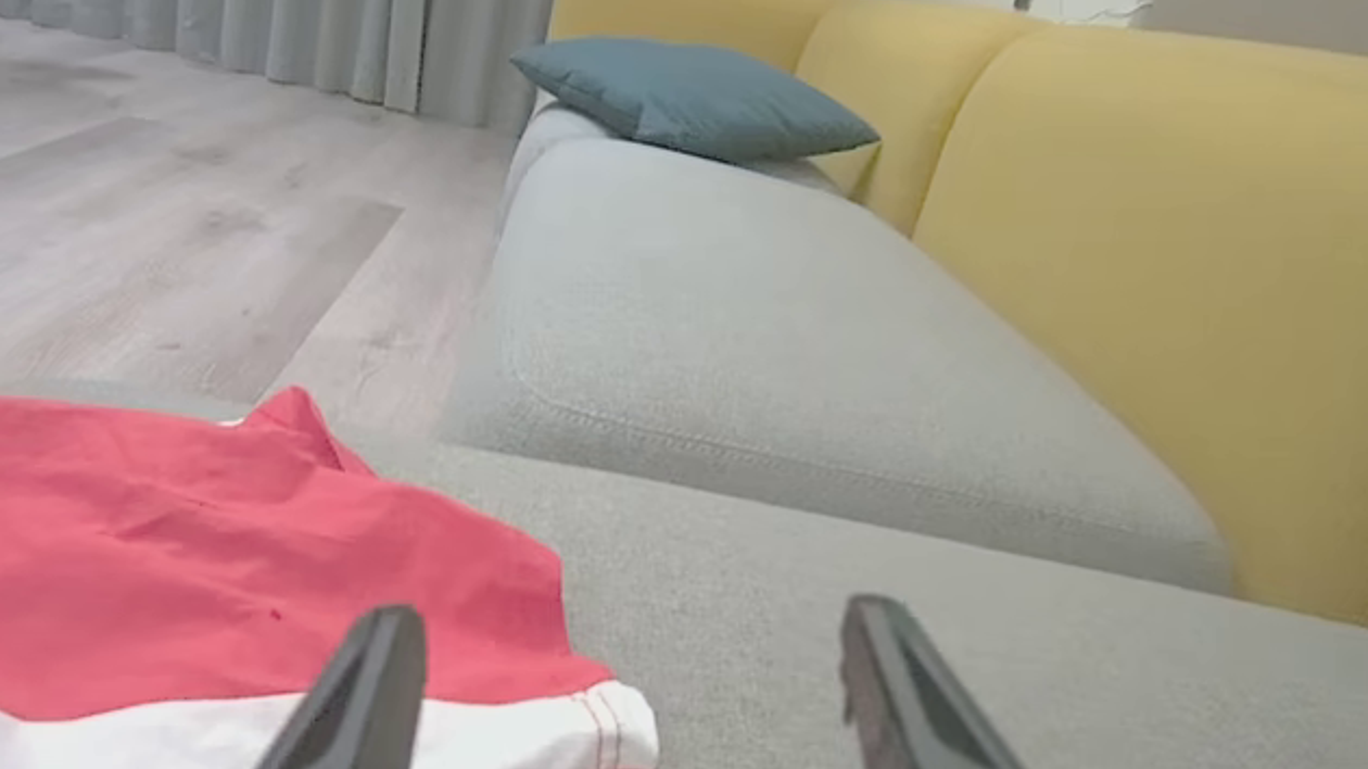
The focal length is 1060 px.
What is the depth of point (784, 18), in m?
2.685
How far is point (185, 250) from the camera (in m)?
1.793
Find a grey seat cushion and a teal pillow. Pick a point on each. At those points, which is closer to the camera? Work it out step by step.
Grey seat cushion: at (726, 346), depth ~ 76.4 cm
Teal pillow: at (706, 101), depth ~ 168.1 cm
Depths: 76.4 < 168.1
Closer: grey seat cushion
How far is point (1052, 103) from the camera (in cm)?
129.0
